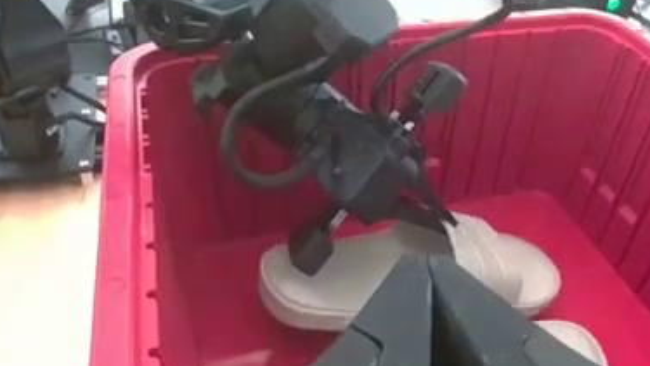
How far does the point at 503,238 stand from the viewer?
0.48m

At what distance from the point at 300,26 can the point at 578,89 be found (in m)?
0.32

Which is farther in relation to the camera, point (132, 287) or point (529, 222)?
point (529, 222)

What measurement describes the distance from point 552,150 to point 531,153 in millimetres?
21

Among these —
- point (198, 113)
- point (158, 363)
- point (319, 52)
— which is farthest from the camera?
point (198, 113)

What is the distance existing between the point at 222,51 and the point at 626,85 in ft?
1.14

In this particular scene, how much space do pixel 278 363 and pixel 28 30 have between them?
381 mm

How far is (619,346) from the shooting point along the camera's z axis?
459mm

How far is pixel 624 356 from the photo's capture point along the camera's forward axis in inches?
17.71

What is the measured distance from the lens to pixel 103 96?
731 mm

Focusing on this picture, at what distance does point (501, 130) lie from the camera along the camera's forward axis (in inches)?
21.75

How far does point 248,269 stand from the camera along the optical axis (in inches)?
20.65

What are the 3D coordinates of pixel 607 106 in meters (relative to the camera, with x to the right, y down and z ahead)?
(0.264, -0.072, 0.507)

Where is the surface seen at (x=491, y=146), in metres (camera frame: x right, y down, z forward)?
(0.170, -0.037, 0.562)

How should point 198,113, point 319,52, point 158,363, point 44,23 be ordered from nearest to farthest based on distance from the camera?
point 158,363 → point 319,52 → point 198,113 → point 44,23

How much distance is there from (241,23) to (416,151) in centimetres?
14.7

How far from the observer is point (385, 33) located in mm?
336

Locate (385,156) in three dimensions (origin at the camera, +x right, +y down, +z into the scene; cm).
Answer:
(3.9, -1.6, 35.3)

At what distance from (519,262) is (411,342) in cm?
43.2

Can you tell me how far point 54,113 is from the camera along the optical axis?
2.095ft

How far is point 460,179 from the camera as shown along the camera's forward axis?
1.894 feet

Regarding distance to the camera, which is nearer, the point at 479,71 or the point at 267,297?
the point at 267,297

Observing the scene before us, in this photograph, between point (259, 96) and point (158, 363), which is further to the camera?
point (259, 96)
